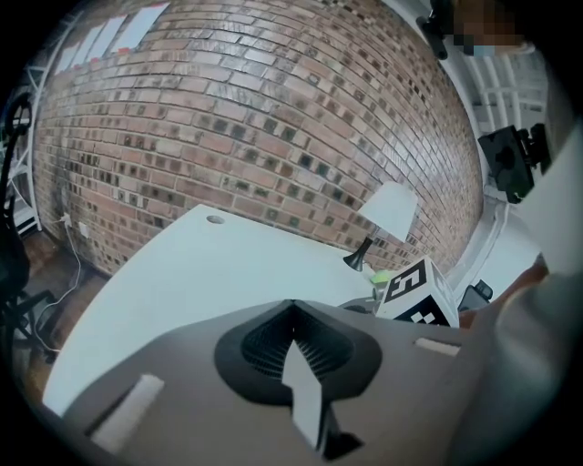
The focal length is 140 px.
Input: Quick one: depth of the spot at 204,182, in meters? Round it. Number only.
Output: 0.43
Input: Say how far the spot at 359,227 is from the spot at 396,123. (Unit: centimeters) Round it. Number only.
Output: 56
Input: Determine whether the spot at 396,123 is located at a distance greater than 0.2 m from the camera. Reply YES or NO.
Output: YES
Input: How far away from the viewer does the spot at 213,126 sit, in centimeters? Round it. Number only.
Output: 36
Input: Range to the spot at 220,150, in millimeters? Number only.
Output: 402
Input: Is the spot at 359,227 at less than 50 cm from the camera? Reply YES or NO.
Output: NO
